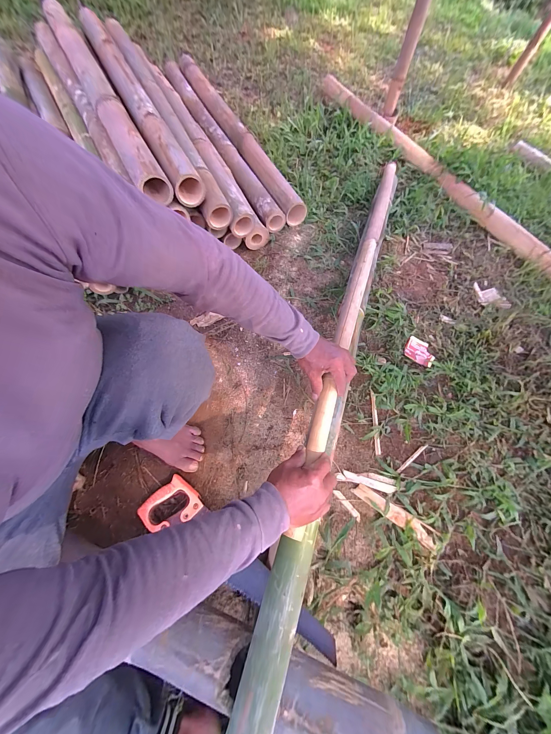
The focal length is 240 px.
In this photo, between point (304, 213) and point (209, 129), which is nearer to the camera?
point (304, 213)

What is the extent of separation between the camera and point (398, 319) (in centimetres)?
74.5

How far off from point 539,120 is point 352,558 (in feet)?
8.24

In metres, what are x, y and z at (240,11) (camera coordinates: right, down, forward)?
(-0.238, -2.408, 1.621)

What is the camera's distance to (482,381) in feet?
2.22

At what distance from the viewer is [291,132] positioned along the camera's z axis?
1.10 m

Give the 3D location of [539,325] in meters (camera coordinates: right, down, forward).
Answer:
(0.850, -0.135, 0.770)

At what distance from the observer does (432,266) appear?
852 millimetres

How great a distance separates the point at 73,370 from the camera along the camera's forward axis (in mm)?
242

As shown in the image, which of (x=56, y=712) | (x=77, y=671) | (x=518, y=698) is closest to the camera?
(x=77, y=671)

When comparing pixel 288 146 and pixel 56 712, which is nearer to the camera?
pixel 56 712

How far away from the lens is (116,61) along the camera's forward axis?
2.710 feet

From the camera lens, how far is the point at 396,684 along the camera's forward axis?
48.1 centimetres

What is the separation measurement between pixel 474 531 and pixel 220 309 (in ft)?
2.41

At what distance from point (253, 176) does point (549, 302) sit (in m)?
1.14

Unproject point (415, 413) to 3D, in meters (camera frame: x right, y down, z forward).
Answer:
(0.382, 0.128, 0.651)

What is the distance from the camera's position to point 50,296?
196 millimetres

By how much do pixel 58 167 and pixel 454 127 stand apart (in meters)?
1.95

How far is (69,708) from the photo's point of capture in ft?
1.13

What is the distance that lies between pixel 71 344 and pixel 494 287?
1.13 m

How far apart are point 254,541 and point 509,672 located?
0.63 m

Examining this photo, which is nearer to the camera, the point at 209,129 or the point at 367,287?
the point at 367,287

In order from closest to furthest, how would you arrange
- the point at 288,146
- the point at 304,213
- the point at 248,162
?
the point at 304,213 → the point at 248,162 → the point at 288,146
